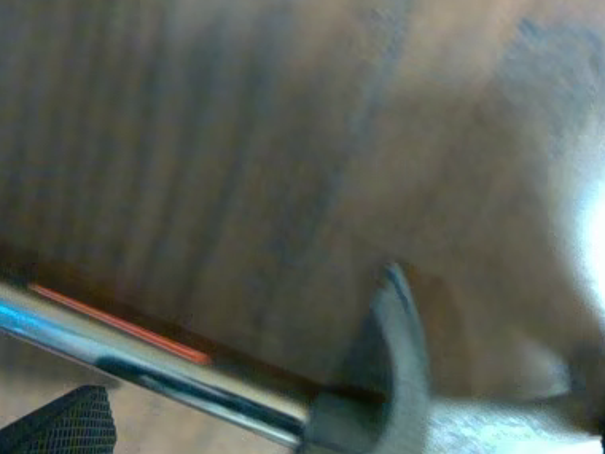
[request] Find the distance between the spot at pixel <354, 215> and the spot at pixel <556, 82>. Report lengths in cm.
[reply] Roughly 3.8 centimetres.
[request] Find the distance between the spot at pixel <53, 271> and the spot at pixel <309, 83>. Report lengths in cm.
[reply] Roughly 6.1 centimetres.
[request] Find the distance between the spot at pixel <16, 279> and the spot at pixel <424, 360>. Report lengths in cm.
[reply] Roughly 7.8 centimetres.
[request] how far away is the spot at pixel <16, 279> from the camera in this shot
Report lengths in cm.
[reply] Roughly 10.1 centimetres.
